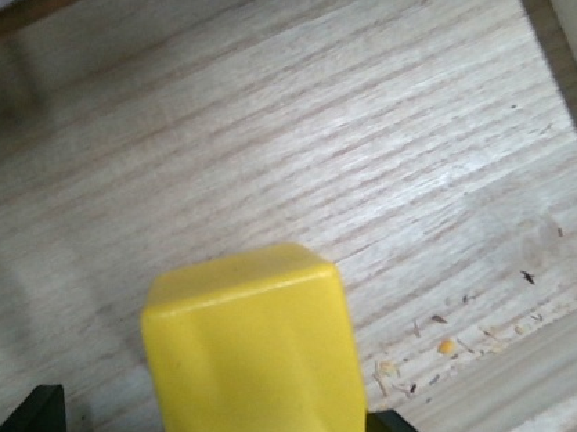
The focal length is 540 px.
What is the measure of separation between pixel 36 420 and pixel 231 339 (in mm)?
53

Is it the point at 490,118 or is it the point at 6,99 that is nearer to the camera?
the point at 6,99

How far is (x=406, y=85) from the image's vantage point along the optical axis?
17.8 cm

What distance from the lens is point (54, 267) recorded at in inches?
6.63

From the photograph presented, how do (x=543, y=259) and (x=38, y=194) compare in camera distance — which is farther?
(x=543, y=259)

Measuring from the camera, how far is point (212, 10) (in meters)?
0.168

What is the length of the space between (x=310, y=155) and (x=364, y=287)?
0.157ft

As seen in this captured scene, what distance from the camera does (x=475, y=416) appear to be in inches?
6.51

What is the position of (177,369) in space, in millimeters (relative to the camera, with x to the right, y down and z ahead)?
(-27, 37, 127)

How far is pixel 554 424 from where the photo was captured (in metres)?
0.152

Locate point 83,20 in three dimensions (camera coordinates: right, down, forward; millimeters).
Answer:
(-64, -61, 163)

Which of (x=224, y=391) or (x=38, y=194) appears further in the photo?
(x=38, y=194)

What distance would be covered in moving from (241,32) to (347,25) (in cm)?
3.5

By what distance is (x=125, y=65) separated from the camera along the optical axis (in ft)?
0.545

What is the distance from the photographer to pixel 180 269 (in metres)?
0.173

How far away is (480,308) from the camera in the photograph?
188 millimetres

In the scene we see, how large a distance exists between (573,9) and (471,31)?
3.1 cm

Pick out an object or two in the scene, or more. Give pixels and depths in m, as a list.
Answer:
- block (248, 377): 0.129 m
